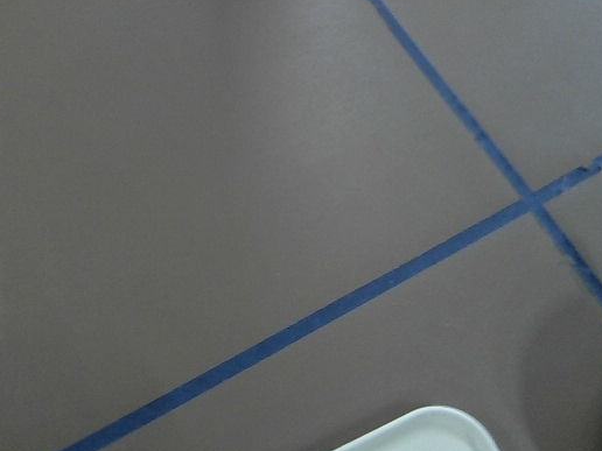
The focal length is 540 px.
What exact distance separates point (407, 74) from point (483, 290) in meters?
0.162

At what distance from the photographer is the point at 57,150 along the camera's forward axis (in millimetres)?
358

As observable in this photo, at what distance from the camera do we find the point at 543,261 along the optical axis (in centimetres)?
34.8

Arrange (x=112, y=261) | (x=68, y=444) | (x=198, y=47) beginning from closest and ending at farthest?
(x=68, y=444), (x=112, y=261), (x=198, y=47)

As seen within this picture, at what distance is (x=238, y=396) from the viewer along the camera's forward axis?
0.315 meters

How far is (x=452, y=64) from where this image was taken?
393 millimetres

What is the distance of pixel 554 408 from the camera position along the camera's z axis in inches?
12.60

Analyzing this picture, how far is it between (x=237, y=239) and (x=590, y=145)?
253mm

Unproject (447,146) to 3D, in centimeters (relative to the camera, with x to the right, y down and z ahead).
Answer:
(10.0, -5.4, 37.2)

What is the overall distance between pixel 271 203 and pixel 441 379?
15.0 centimetres

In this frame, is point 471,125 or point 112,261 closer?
point 112,261

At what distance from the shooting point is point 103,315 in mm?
326

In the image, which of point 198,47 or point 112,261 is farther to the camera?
point 198,47

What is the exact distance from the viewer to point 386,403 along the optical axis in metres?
0.317

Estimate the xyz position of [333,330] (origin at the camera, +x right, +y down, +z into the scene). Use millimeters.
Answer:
(19, 63, 329)

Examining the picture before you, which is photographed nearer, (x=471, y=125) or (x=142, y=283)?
(x=142, y=283)

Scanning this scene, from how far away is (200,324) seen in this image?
327mm

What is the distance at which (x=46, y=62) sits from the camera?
37.9 cm

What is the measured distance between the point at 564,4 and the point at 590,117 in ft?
0.327

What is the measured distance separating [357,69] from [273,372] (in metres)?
0.218

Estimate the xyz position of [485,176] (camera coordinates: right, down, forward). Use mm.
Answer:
(124, -33, 366)

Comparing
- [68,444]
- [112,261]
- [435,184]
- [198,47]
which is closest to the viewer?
[68,444]

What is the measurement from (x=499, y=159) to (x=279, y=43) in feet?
0.578
